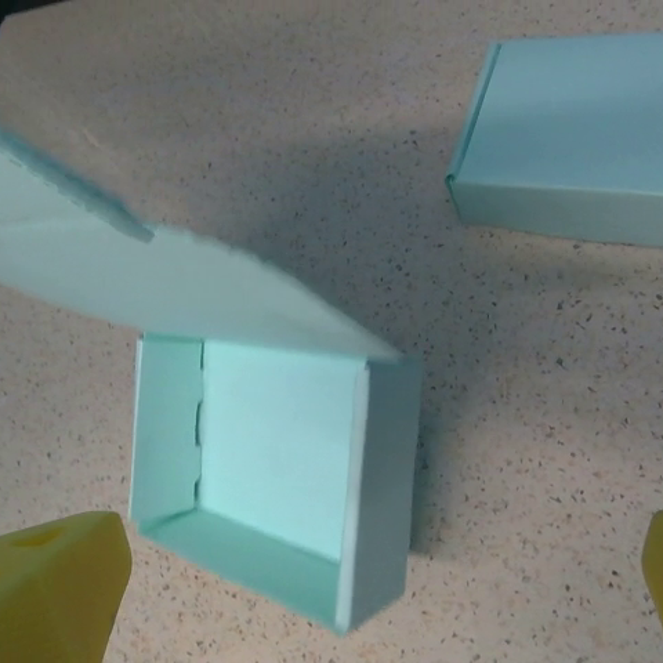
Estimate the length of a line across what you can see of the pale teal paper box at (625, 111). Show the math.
Actual size ≈ 11.1 cm
Endpoints: (613, 242), (633, 35)
Size in pixels = √((633 − 613)² + (242 − 35)²) = 208 px
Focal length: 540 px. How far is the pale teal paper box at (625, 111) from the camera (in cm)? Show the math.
Depth = focal length × actual size / size in pixels = 540 × 11.1 / 208 = 28.8 cm
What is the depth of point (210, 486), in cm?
31.0
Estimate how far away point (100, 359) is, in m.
0.391
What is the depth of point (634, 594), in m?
0.227
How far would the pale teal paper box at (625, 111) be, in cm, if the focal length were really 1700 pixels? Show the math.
Depth = focal length × actual size / size in pixels = 1700 × 11.1 / 208 = 90.7 cm
